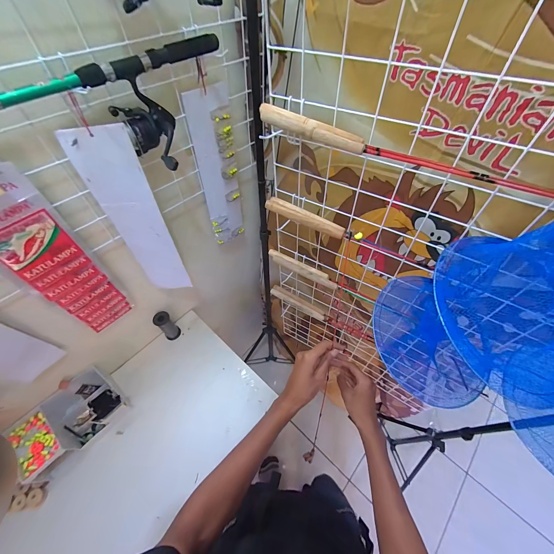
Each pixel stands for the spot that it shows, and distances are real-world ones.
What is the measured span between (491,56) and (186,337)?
0.923 metres

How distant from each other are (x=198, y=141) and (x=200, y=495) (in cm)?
64.2

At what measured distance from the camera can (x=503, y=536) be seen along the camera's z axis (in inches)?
43.91

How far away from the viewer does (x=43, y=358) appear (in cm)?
57.8

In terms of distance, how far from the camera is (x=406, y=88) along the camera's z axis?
0.400m

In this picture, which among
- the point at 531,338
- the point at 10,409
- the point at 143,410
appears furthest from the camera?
the point at 143,410

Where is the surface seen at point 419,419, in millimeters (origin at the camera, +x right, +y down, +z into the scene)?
(768, 768, 1389)

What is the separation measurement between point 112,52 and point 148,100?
68mm

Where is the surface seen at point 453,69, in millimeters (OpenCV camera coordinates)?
(242, -284, 353)

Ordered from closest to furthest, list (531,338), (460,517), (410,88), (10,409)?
1. (410,88)
2. (531,338)
3. (10,409)
4. (460,517)

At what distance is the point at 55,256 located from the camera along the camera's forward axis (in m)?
0.464

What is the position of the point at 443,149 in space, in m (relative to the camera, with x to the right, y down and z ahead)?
(0.261, -0.200, 0.404)

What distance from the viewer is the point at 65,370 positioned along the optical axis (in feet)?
2.254

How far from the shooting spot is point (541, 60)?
0.968 feet

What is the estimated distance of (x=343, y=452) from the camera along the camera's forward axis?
117.5cm

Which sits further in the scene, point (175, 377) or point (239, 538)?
point (175, 377)

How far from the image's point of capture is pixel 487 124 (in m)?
0.356

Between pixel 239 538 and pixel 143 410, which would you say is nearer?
pixel 239 538

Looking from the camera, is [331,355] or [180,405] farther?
[180,405]

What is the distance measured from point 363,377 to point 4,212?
686 millimetres

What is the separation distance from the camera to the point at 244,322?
1200mm

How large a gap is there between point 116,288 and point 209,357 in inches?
14.13

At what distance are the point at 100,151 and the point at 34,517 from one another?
0.845 meters
